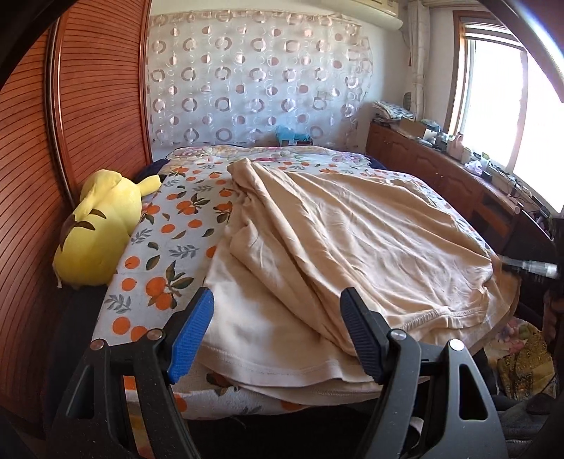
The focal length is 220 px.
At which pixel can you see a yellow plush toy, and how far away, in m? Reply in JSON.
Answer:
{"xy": [98, 230], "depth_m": 0.405}

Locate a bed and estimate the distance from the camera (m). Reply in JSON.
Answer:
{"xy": [165, 226], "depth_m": 0.285}

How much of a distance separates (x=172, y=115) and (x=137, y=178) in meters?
1.261

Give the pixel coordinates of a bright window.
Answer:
(500, 105)

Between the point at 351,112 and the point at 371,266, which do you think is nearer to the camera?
the point at 371,266

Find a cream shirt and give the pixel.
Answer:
[338,243]

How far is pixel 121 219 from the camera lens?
503 millimetres

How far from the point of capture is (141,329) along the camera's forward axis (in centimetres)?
16.5

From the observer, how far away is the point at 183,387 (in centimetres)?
13.2

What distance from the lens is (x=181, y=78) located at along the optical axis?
148.6cm

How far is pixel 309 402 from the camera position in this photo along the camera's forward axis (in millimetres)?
131

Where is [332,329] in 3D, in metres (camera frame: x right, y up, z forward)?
(0.047, -0.078, 0.169)

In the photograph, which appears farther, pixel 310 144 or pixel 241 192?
pixel 310 144

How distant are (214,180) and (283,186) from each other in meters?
0.154

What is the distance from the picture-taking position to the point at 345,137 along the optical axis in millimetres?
2101

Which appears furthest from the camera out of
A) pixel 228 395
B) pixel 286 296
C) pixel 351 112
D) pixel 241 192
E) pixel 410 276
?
pixel 351 112

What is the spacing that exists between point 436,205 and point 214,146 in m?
1.334

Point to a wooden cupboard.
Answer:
[42,148]

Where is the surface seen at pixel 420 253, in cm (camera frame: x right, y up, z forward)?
(21.2, -2.3, 27.0)

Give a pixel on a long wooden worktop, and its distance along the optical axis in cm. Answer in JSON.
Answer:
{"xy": [440, 165], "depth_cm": 124.3}

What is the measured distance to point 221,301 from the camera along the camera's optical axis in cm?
17.9

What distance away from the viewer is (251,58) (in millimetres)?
1485

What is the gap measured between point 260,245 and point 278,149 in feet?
4.377
